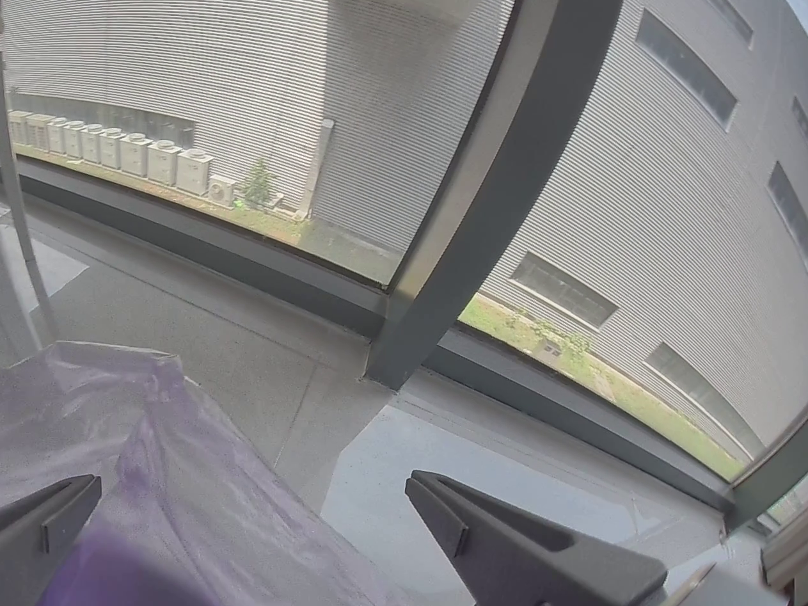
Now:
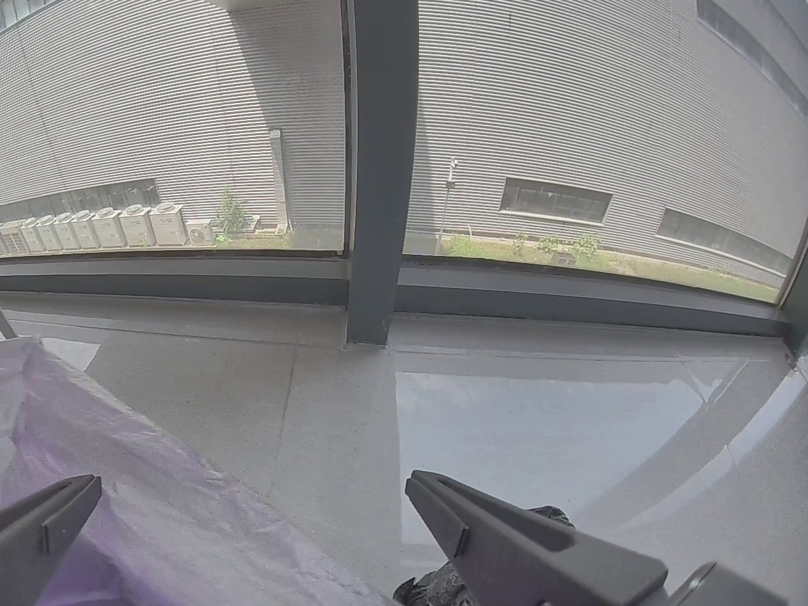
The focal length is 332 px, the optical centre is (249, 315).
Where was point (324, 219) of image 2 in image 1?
[381, 249]
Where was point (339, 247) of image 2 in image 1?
[384, 281]
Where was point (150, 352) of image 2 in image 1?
[168, 316]
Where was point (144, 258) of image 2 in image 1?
[185, 214]
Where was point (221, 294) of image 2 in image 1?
[255, 281]
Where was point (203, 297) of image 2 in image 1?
[234, 277]
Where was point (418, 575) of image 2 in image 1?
out of view
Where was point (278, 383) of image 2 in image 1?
[291, 395]
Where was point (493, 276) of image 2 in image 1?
[509, 360]
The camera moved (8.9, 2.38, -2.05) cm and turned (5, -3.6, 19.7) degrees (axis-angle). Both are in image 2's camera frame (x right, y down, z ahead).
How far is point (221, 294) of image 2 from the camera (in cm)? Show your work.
In image 1: (255, 281)
Lens distortion: small
Corrected for the turn = (255, 281) rotated by (-5, 3.6, -19.7) degrees = (269, 306)
Shift in x = 269 − 221 = 48 px
Pixels from centre = 269 − 249 = 20 px
Depth = (focal length × move right − pixels from centre × move ahead) ÷ shift = (332 × 8.9 − 20 × (-2.05)) ÷ 48 = (2954.8 − (-41)) ÷ 48 = 2995.8 ÷ 48 = 62.4 cm
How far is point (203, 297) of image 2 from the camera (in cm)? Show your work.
In image 1: (234, 277)
Lens distortion: small
Corrected for the turn = (234, 277) rotated by (-5, 3.6, -19.7) degrees = (248, 309)
Shift in x = 248 − 203 = 45 px
Pixels from centre = 248 − 249 = -1 px
Depth = (focal length × move right − pixels from centre × move ahead) ÷ shift = (332 × 8.9 − (-1) × (-2.05)) ÷ 45 = (2954.8 − 2.05) ÷ 45 = 2952.75 ÷ 45 = 65.6 cm
